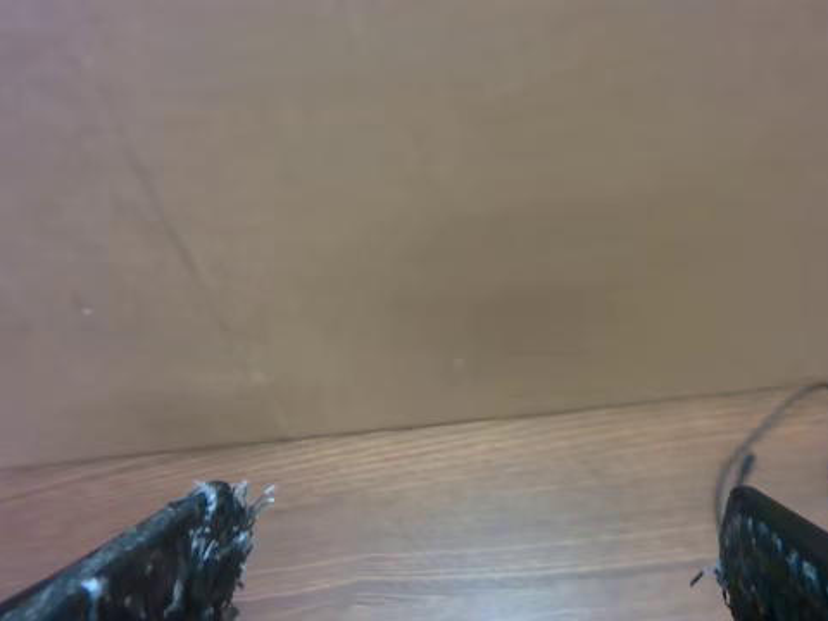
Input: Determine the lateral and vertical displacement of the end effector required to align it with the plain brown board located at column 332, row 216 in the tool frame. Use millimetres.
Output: 115 millimetres left, 36 millimetres down.
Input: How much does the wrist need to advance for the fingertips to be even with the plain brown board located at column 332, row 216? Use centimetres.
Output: 31.8 centimetres.
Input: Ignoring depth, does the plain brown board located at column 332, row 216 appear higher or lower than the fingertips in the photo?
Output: Higher.
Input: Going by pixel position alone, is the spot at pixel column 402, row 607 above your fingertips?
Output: No.
